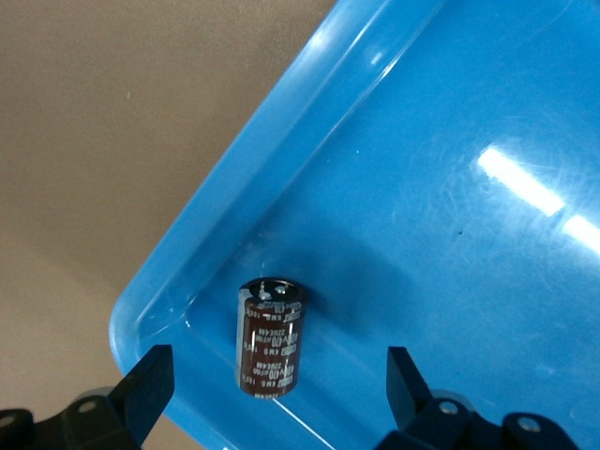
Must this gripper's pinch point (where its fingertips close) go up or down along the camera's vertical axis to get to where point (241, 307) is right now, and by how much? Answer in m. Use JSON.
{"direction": "up", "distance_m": 0.029}

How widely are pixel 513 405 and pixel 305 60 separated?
17.6cm

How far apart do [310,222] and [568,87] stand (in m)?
0.110

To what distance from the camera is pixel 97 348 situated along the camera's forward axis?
0.207 metres

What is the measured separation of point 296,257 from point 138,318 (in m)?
0.074

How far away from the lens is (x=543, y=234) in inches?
5.78

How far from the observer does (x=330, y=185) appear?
0.156 m

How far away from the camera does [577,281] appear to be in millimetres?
149

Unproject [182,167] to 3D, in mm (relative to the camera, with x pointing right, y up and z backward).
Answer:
(-56, 29, -169)

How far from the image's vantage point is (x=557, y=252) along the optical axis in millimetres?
148

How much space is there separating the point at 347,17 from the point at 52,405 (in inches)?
10.64

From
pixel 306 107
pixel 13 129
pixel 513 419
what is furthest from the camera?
pixel 13 129

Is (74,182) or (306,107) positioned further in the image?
(74,182)

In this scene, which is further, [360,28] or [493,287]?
[493,287]

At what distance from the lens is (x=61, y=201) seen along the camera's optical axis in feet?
0.610

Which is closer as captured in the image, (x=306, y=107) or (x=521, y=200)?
(x=306, y=107)

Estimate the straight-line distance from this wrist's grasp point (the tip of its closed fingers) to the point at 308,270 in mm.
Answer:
45

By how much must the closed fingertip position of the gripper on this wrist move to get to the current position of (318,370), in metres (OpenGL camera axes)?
(0.018, -0.009, -0.018)

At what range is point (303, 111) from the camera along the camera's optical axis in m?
0.123

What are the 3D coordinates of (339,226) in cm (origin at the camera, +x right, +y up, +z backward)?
(1.6, 0.1, -16.0)

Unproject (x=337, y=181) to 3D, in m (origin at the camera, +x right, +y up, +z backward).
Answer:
(0.014, 0.020, -0.155)

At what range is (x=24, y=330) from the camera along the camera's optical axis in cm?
21.3

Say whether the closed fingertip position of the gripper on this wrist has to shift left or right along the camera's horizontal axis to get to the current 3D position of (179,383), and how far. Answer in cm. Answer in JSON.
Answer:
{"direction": "left", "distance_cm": 4.8}

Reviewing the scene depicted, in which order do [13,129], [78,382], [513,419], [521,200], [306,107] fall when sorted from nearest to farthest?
[513,419] < [306,107] < [521,200] < [13,129] < [78,382]

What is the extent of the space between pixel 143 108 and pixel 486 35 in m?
0.145

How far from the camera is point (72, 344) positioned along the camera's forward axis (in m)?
0.210
